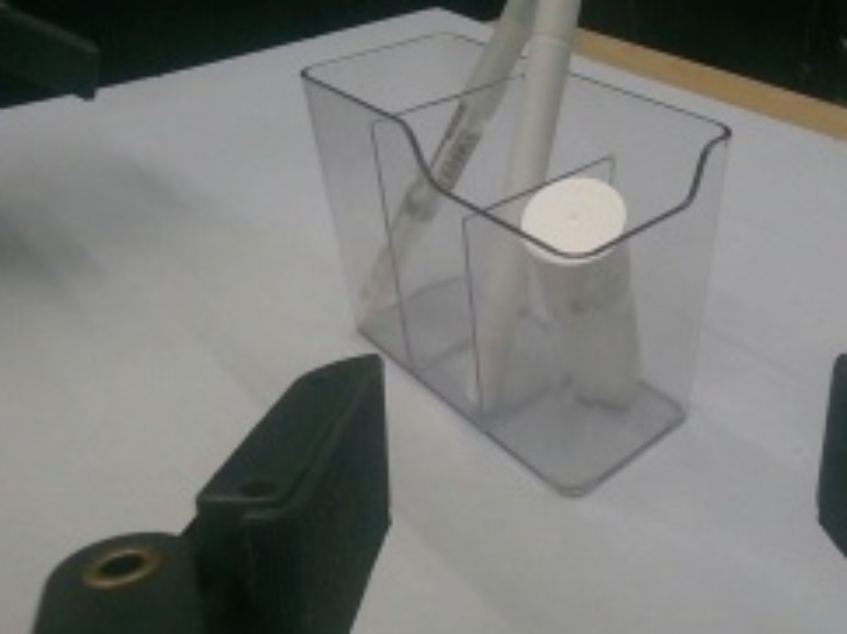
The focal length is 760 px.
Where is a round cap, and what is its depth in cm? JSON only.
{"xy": [572, 218], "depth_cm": 19.8}
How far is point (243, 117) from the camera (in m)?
0.483
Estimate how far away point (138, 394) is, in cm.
27.5
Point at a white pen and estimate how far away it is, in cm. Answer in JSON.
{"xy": [533, 134], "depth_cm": 23.9}
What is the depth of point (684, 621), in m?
0.200
